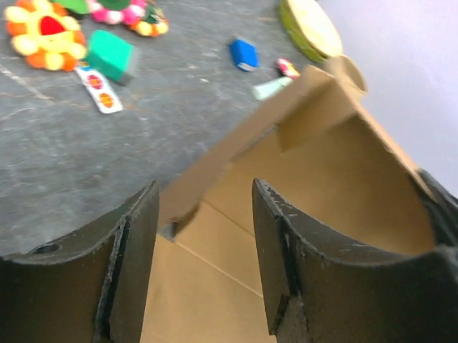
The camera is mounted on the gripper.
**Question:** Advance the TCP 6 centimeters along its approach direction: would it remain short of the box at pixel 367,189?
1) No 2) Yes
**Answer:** 2

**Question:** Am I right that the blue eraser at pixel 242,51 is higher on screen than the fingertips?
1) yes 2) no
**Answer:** 1

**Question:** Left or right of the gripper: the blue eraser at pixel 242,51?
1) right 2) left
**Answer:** 1

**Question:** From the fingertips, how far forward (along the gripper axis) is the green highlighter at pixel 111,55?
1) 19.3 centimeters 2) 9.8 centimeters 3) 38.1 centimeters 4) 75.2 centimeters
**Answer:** 1

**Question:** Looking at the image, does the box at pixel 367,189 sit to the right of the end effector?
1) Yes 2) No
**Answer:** 1

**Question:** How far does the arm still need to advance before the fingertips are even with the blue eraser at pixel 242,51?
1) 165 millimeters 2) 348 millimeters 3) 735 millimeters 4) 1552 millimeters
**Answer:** 2

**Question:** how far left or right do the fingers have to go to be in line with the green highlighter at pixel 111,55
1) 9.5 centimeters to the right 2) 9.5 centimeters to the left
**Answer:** 2

